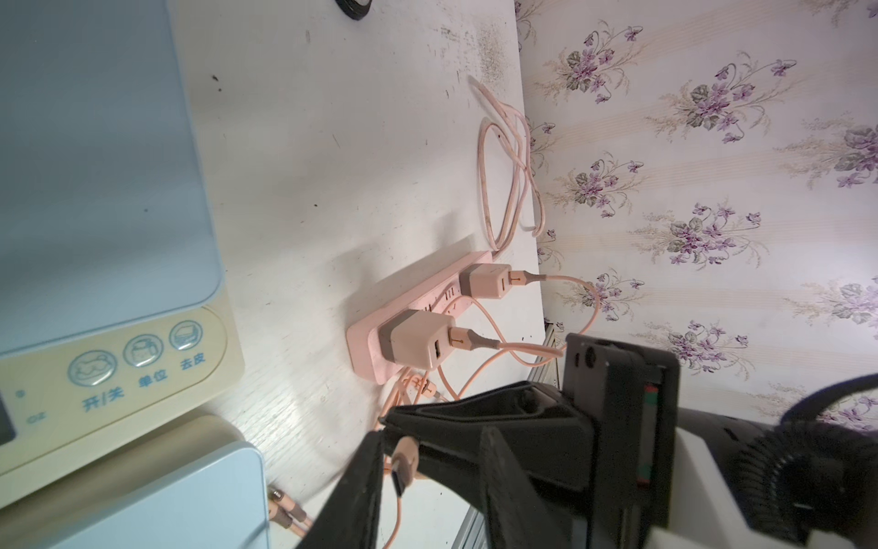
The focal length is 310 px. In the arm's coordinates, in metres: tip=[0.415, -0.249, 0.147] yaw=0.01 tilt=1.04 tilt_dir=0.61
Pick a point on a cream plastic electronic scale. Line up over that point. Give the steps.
Cream plastic electronic scale: at (109, 214)
Where the gripper would land: (235, 372)
Offset right in the picture ≈ -0.056 m
Offset up in the picture ≈ 0.071 m
Picture right, in the arm's axes = (cos(yaw), sin(yaw)) = (cos(0.01), sin(0.01)) = (1.000, 0.010)
Picture up, in the arm's axes = (-sin(yaw), cos(yaw)) = (-0.010, 1.000)
Move = offset right × picture right + offset up × picture up = -0.056 × (1.000, 0.010) + 0.071 × (-0.010, 1.000) = (-0.057, 0.070) m
Goal = tip + move = (0.415, -0.249) + (-0.057, 0.070) = (0.358, -0.179) m
Distance to move = √((-0.057)² + 0.070²) = 0.090 m
Lined up before moving (within 0.02 m)? 0.090 ≥ 0.02, so no
